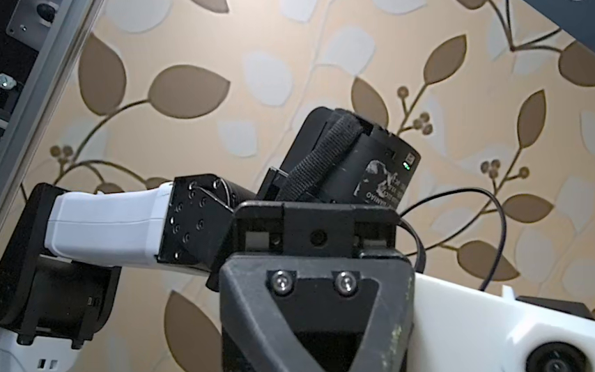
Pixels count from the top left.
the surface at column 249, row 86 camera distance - 0.74 m.
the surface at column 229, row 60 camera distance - 0.74 m.
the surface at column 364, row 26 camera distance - 0.75 m.
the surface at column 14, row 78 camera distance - 0.84 m.
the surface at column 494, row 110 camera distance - 0.76 m.
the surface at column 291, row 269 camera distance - 0.16 m.
